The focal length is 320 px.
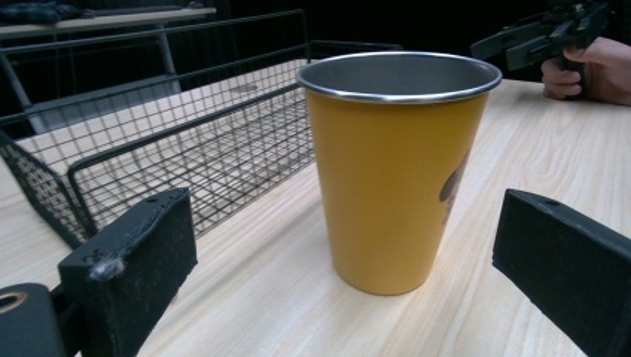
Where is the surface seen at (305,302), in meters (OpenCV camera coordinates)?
(-0.005, 0.067, 0.174)

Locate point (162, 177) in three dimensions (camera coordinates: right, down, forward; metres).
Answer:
(-0.141, -0.001, 0.297)

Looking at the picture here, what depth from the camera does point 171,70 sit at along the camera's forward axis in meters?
2.010

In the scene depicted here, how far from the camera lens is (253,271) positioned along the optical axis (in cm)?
19.5

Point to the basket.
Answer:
(186, 140)

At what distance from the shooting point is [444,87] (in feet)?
0.545

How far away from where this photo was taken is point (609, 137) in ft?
1.055

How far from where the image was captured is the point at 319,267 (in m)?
0.196

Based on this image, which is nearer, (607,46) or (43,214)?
(43,214)

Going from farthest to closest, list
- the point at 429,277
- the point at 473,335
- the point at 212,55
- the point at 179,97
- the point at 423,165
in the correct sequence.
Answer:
the point at 212,55
the point at 179,97
the point at 429,277
the point at 473,335
the point at 423,165

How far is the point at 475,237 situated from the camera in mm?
210

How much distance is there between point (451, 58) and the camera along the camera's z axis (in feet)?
0.533

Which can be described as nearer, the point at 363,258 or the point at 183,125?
the point at 363,258

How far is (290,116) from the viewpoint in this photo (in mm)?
418

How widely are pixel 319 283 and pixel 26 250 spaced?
20.2 centimetres

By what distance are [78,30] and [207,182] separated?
1495 millimetres

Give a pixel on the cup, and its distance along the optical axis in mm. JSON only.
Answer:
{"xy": [398, 168], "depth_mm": 124}

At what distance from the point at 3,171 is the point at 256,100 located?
293 millimetres

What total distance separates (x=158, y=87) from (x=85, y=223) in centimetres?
210.4
